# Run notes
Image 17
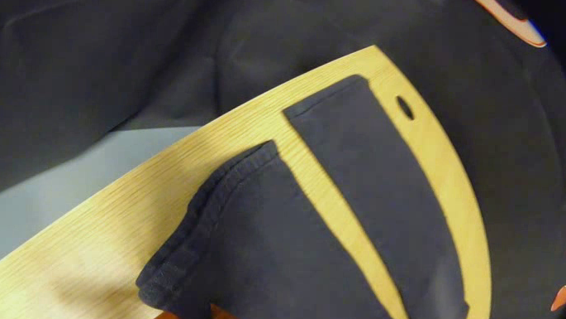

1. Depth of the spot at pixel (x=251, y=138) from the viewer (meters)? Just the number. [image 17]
0.234
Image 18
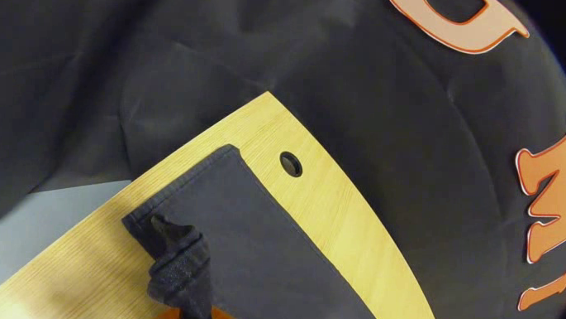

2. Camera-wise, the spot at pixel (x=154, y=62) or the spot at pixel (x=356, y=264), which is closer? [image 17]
spot at pixel (x=356, y=264)
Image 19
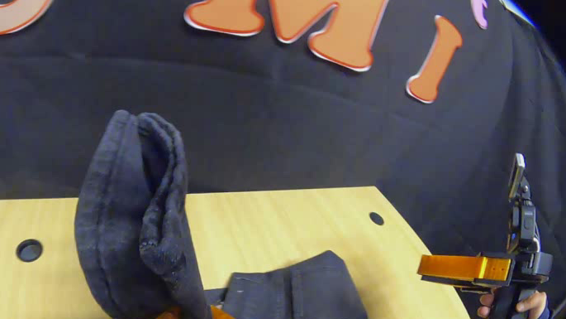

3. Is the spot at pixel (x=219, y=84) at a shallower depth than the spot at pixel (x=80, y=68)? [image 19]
no
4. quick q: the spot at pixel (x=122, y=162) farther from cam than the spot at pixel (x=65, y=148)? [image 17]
yes
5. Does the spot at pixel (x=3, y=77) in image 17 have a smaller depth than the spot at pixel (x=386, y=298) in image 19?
yes
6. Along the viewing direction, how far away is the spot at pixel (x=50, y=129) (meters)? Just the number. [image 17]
0.491
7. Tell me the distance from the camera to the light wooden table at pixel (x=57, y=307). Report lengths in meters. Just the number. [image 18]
0.130
